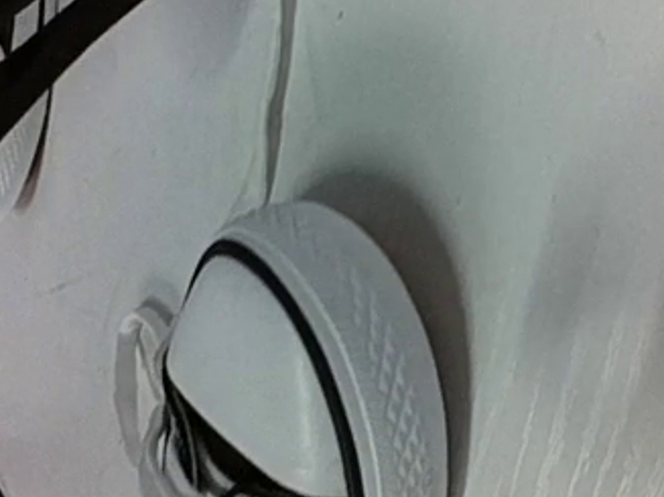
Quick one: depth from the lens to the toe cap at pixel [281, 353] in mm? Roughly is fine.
That's 148 mm.

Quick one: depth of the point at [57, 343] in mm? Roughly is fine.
That's 349 mm.

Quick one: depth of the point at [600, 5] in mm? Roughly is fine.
That's 131 mm.

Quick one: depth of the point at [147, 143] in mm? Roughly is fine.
That's 267 mm.

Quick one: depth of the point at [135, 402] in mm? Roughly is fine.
That's 286 mm.

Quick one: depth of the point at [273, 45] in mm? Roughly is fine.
That's 209 mm.

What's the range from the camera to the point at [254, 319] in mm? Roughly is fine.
That's 154 mm.

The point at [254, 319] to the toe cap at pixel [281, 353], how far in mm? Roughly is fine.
Straight line: 11 mm.

